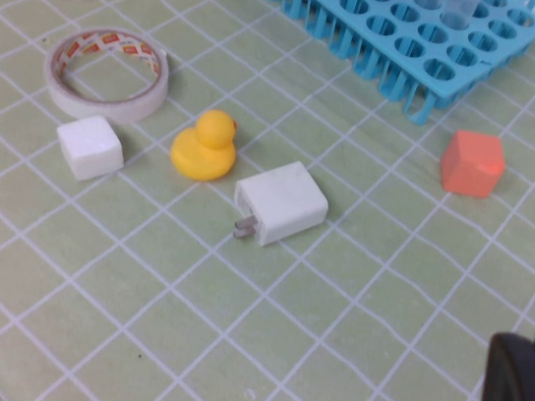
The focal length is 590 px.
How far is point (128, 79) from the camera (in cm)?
49.4
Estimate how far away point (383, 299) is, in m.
0.422
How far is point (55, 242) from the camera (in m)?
0.399
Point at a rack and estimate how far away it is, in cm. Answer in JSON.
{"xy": [374, 26], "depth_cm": 53.1}
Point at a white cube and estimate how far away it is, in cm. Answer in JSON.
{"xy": [89, 145], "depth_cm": 41.5}
